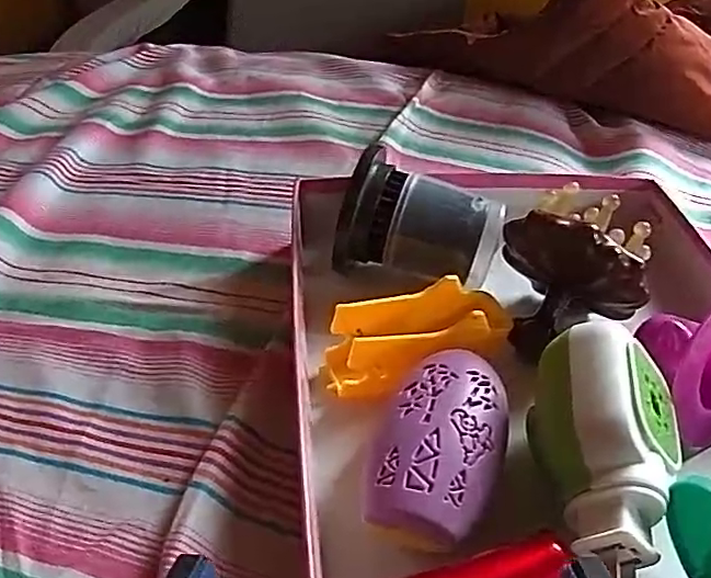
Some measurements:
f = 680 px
From the viewpoint of this photo, the point at (59,381) is 258 millimeters away.
The picture puts the point at (142,449) at a depth of 232 millimeters.
Between the point at (530,156) and the point at (482,306), the one that comes first in depth is the point at (482,306).
Measured from the camera, the point at (478,239) is 269 millimeters away.
The range offset of the point at (198,115) beyond the point at (350,162) is 63 millimeters.
